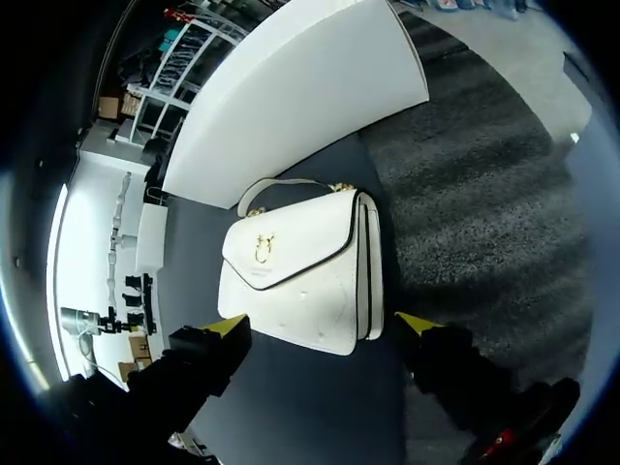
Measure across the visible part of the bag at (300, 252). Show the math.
True size ~ 12.2 cm
Edge pixels: (300, 201), (300, 345)
Size in the image = 345 - 201 = 144 px
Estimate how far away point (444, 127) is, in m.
0.160
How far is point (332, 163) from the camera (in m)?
0.239
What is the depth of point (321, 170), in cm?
24.8
